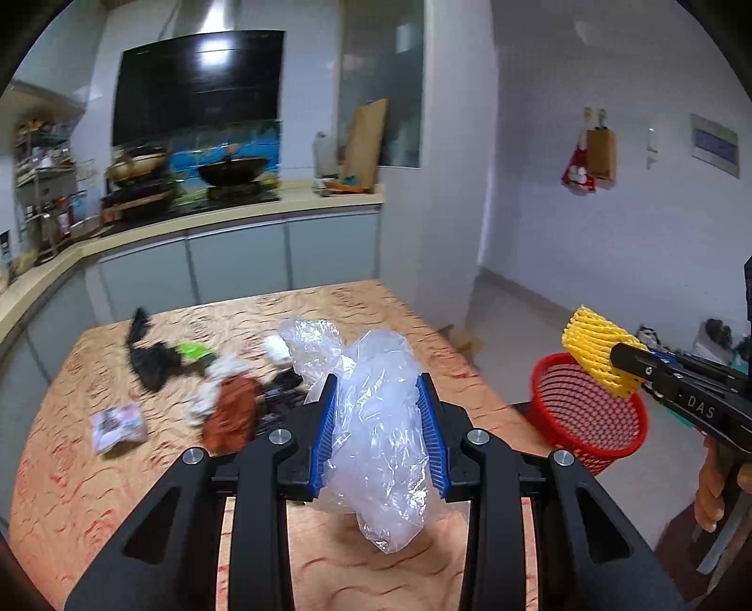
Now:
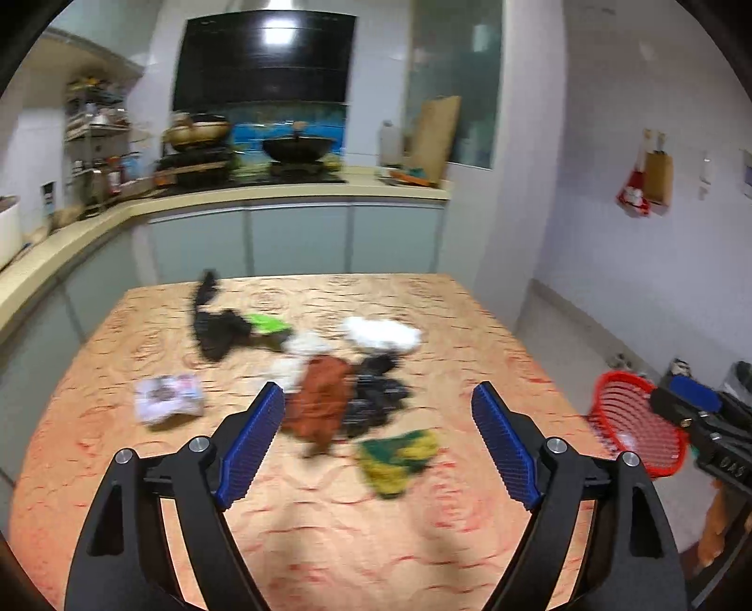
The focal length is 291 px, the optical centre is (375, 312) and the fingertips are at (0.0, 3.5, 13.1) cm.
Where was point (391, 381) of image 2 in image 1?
[297, 394]
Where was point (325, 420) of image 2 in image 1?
[232, 435]
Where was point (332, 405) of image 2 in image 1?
[240, 421]
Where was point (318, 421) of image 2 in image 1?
[225, 436]
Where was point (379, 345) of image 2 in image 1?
[292, 360]
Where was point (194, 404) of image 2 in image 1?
[134, 431]
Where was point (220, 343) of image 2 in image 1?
[154, 375]
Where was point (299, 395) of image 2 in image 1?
[215, 415]
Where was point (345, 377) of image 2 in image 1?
[256, 394]
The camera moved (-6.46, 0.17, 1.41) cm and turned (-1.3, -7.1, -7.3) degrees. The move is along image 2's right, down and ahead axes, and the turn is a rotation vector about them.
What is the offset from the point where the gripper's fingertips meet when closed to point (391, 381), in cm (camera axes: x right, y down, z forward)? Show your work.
Same point in image 1: (297, 394)
Lens distortion: too large to triangulate
Depth ~ 27.2 cm
Right of the camera ~ 1.5 cm
Down from the camera ~ 6.6 cm
Offset = (right, down, depth) - fingertips = (1.5, 6.6, 27.2) - (0.0, 3.5, 13.1) = (1.5, 3.1, 14.1) cm
Would the fingertips close on that exact spot? no
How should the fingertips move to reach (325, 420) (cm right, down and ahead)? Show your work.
Same point in image 1: (232, 435)
Lens distortion: too large to triangulate
Depth ~ 20.7 cm
Right of the camera ~ -3.8 cm
Down from the camera ~ 8.2 cm
Offset = (right, down, depth) - fingertips = (-3.8, 8.2, 20.7) - (0.0, 3.5, 13.1) = (-3.8, 4.7, 7.6) cm
Would the fingertips close on that exact spot? no
